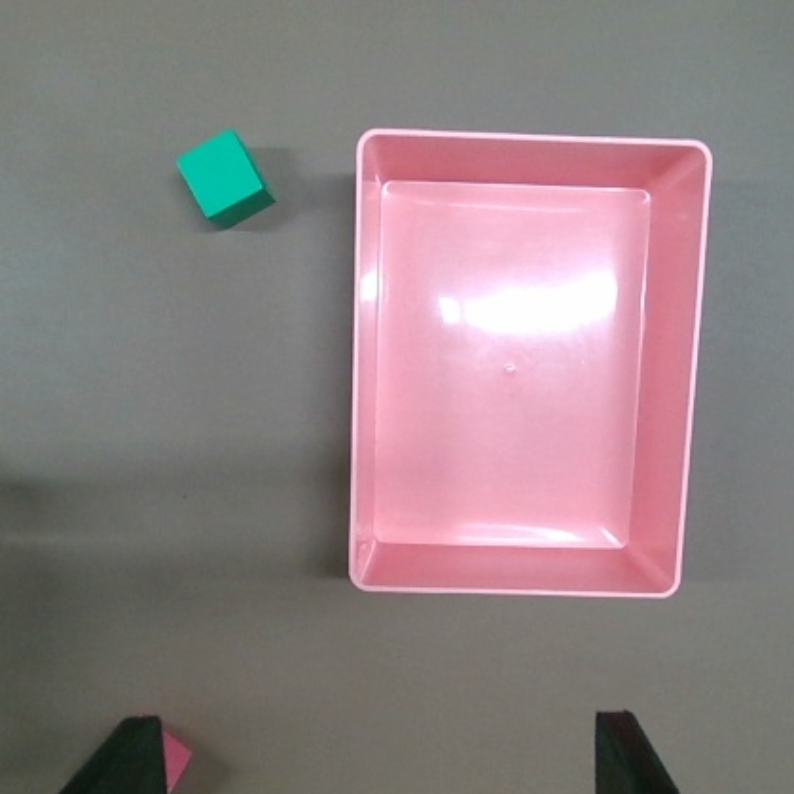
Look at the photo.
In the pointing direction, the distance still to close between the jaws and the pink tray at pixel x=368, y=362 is 426 mm.
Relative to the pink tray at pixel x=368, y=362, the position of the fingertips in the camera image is lower.
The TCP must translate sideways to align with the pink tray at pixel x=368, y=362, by 33 mm to the left.
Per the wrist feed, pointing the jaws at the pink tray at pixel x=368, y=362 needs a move up.
